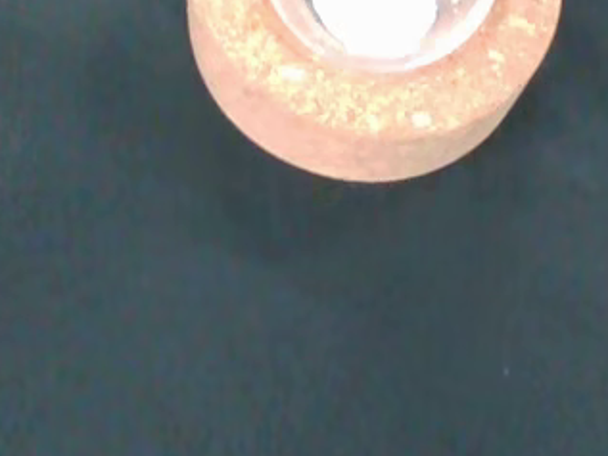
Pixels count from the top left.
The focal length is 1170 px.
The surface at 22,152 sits 25 cm from the camera.
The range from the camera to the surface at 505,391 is 24 cm.
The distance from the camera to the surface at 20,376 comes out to 24 cm.
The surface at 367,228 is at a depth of 25 cm.
